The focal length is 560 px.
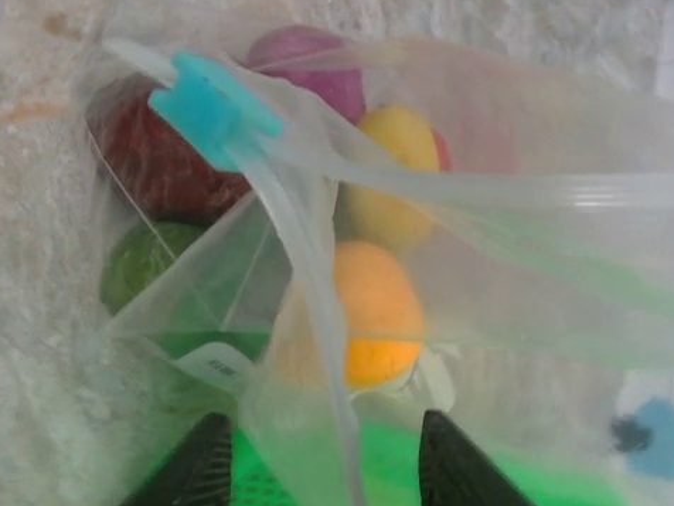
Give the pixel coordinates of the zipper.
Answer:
(309, 267)

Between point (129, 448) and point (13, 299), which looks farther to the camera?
point (129, 448)

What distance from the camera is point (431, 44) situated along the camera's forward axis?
40.6 cm

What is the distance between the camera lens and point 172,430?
0.282 metres

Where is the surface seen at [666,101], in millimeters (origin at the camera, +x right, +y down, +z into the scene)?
(398, -184, 677)

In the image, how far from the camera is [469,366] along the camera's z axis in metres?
0.439

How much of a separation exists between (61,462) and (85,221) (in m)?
0.110

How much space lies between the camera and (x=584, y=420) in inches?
22.01

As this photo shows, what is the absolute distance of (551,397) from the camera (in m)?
0.519

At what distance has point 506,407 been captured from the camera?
0.473m

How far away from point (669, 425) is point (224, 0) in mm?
603

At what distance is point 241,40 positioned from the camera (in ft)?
0.997

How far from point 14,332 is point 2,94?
0.339 ft

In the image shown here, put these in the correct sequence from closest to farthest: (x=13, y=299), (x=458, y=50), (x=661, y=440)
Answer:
(x=13, y=299), (x=458, y=50), (x=661, y=440)

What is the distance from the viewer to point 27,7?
0.767 ft

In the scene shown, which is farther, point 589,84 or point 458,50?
point 589,84

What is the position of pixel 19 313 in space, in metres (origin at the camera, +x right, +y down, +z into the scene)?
(-0.139, 0.027, 0.235)

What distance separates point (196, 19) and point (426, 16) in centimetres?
19.0
